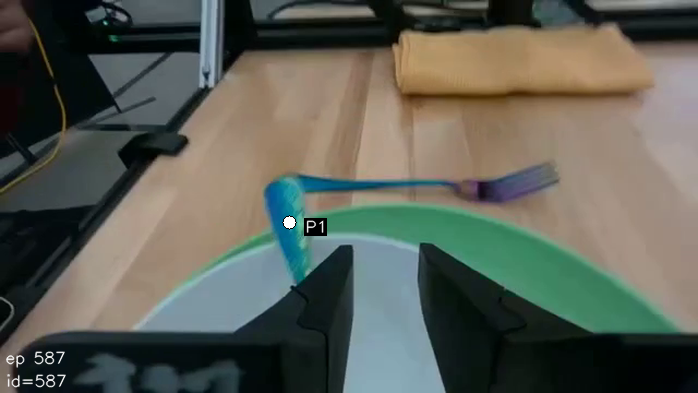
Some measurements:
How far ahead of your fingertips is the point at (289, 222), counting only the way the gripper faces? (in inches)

In the pointing direction, the distance still to close between the jaws and the point at (289, 222) is 1.3in.

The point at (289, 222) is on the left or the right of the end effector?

To reach the point at (289, 222), the hand has to go left.

